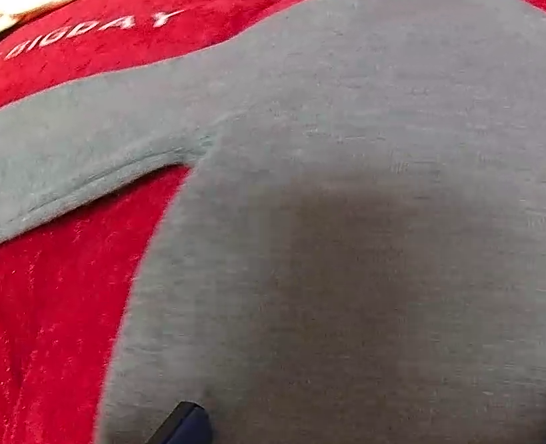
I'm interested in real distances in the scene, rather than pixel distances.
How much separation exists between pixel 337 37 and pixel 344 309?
0.166 metres

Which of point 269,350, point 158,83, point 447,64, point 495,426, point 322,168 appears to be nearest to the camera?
point 495,426

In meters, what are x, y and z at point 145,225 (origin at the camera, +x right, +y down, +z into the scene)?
(-0.060, 0.000, 0.185)

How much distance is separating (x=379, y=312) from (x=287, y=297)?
0.030 metres

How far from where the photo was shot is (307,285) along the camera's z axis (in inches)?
5.13

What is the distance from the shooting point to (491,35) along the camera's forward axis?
203mm

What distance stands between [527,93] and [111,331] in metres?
0.217

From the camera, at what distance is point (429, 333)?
0.114m

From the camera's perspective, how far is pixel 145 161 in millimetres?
192

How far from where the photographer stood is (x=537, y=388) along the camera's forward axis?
9.7cm

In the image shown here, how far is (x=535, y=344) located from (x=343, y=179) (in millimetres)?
88

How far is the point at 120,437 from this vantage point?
0.117 m

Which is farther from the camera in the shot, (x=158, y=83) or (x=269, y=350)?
(x=158, y=83)

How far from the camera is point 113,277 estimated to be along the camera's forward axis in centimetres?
17.4

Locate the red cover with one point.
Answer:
(9, 367)

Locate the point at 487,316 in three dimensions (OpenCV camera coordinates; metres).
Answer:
(0.066, 0.028, 0.112)

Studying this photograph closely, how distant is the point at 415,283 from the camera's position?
0.123 meters

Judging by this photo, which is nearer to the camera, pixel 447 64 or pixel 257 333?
pixel 257 333
